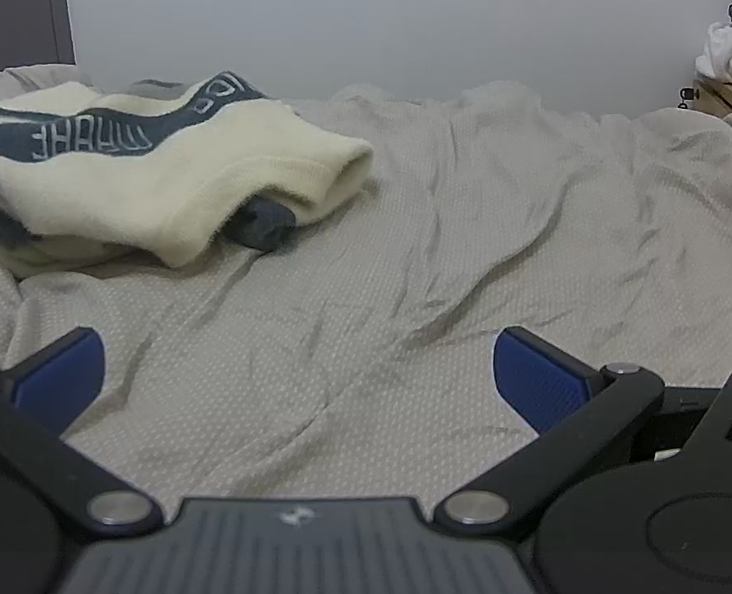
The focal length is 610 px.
Query: quick q: point <443, 96> under 200 cm from the cam? Reply YES or NO.
Result: YES
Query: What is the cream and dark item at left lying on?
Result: a light dotted bed cover
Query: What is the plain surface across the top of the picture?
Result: wall
Query: Distance from the bedspread at <537, 255> to point <443, 96>? In centimetres, please.
Result: 84.1 cm
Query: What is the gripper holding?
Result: nothing
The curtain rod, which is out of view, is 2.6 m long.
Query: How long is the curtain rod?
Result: 2.6 m
Query: At what distance from the camera does the bedspread at <537, 255> appear? In centimetres, please.
Result: 46.6 cm
